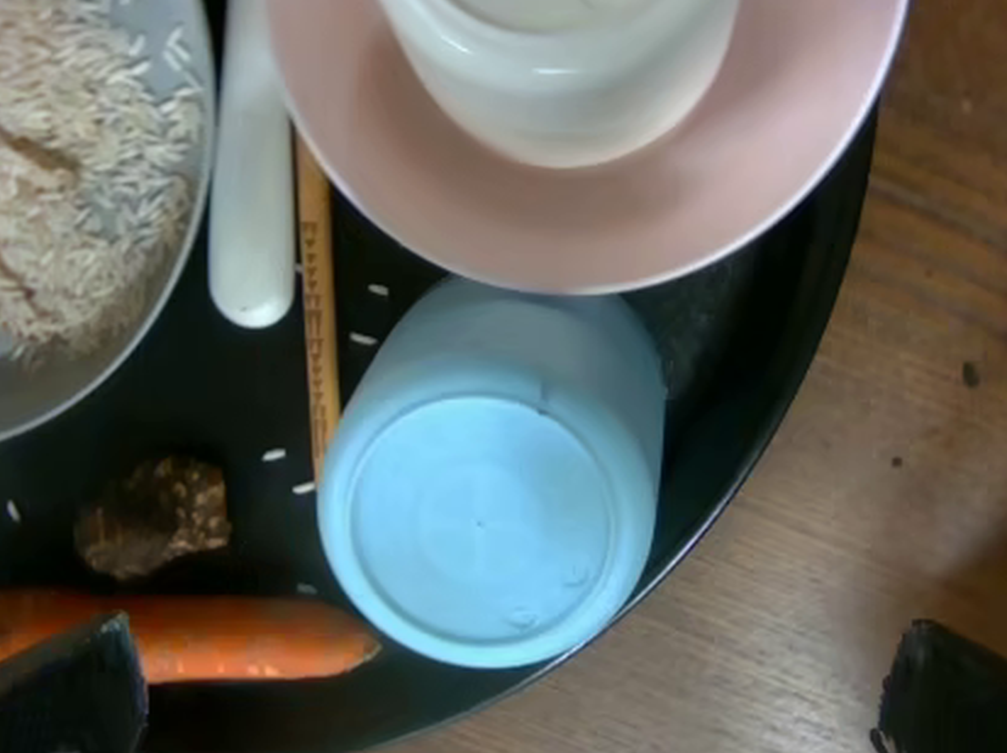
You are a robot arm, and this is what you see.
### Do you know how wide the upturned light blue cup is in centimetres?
5.9

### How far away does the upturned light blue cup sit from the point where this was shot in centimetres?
13.7

